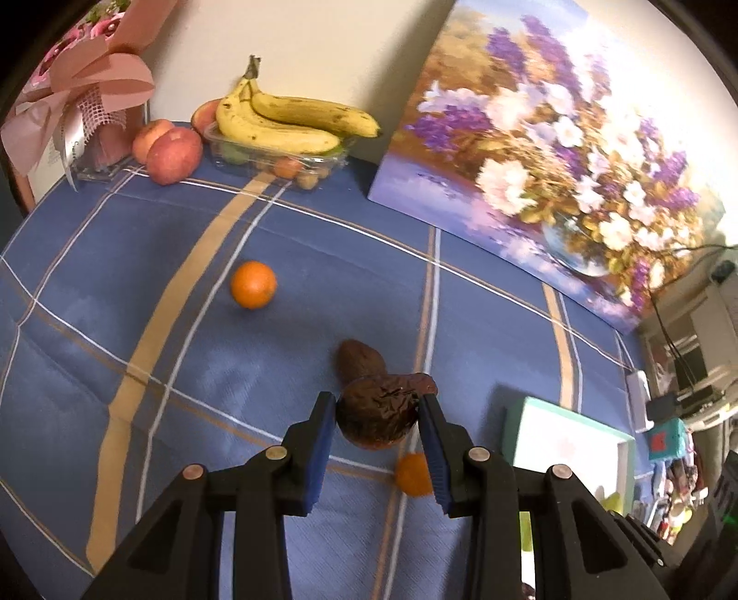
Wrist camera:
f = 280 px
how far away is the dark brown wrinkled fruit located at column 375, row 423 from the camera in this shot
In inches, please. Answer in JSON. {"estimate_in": 4.2}
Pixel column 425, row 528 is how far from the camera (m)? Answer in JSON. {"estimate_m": 0.185}
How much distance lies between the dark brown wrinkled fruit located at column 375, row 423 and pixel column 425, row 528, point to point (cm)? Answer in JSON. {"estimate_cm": 15.4}
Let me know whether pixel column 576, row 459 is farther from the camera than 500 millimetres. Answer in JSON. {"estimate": false}
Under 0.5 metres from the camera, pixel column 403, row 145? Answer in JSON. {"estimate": true}
